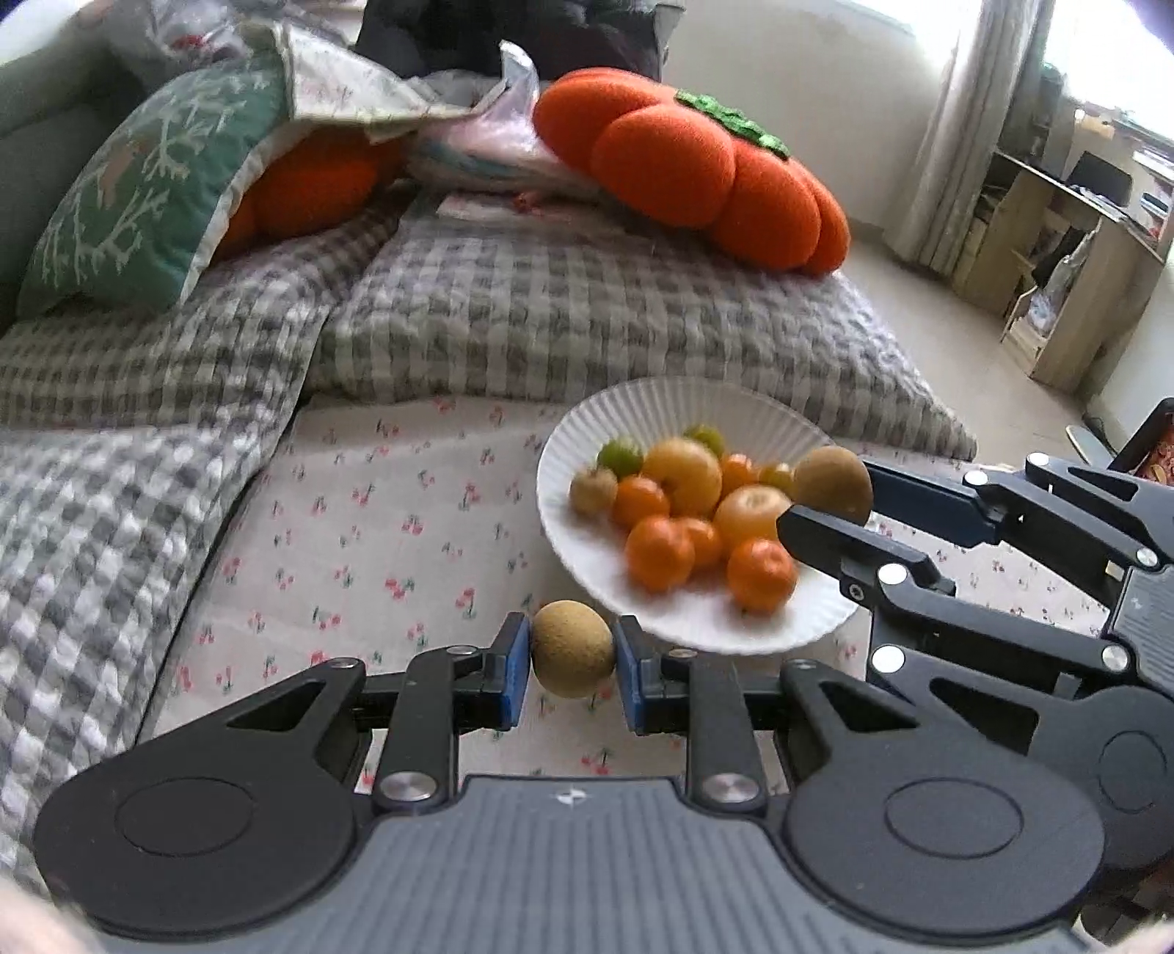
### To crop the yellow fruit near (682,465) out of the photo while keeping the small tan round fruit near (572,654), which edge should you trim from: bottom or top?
Top.

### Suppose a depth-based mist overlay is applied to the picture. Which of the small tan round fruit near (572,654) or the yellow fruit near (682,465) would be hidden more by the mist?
The yellow fruit.

